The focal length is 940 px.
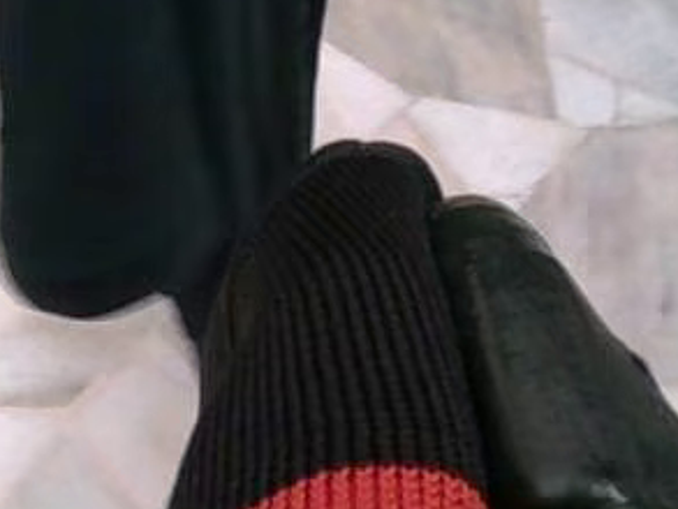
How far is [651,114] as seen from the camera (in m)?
1.06

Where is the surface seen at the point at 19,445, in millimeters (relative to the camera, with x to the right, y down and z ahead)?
(-268, 160, 753)

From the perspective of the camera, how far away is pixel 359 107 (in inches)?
39.86

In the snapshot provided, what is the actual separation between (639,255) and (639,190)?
0.285 ft

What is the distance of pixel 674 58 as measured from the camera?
1.13 meters

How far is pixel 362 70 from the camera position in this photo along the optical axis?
1.05 m

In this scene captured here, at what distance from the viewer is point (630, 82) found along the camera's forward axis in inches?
43.05

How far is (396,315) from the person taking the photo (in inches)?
2.59

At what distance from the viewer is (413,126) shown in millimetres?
1007

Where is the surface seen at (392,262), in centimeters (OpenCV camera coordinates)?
(0.4, 0.1, 7.0)

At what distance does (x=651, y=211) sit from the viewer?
0.98m

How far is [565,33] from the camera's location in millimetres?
1129

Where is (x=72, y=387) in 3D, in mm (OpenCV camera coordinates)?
(-232, 116, 787)
